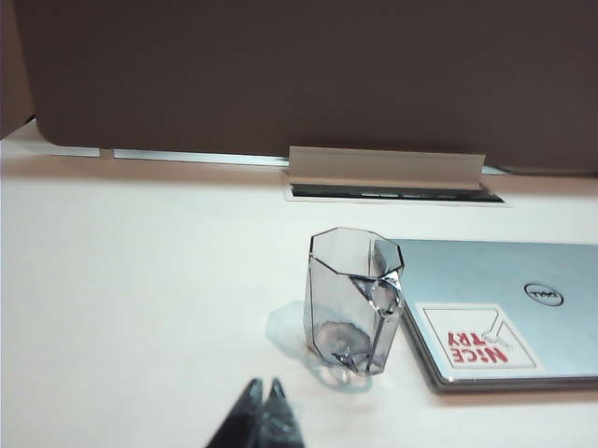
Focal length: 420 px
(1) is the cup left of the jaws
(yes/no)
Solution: No.
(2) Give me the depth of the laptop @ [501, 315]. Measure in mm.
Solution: 426 mm.
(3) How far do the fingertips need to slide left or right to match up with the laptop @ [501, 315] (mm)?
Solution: For the laptop @ [501, 315]: 201 mm right.
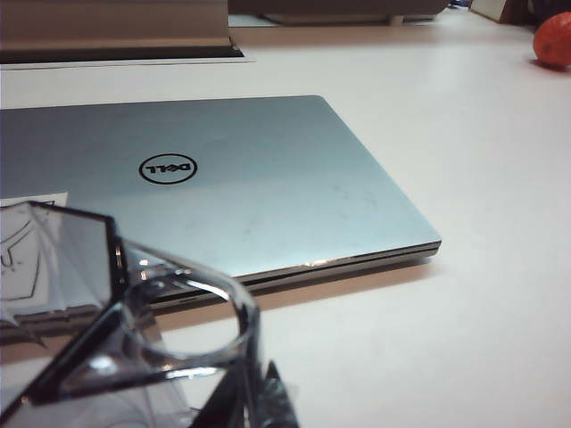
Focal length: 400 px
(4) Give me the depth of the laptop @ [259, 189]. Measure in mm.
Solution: 282 mm.
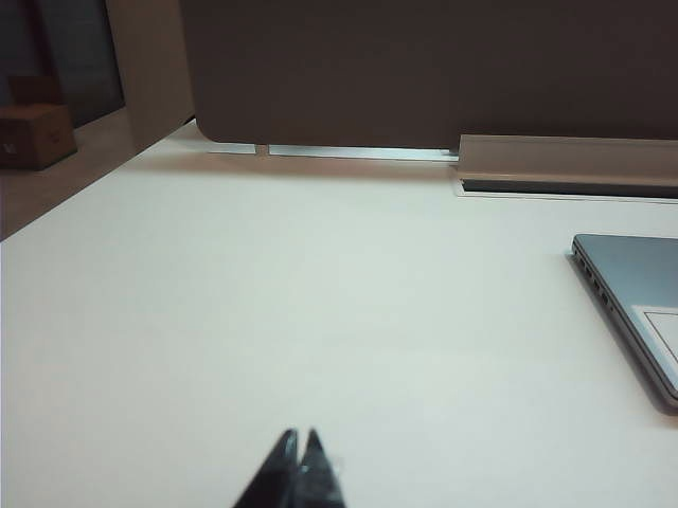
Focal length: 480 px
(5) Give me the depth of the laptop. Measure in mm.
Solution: 429 mm.
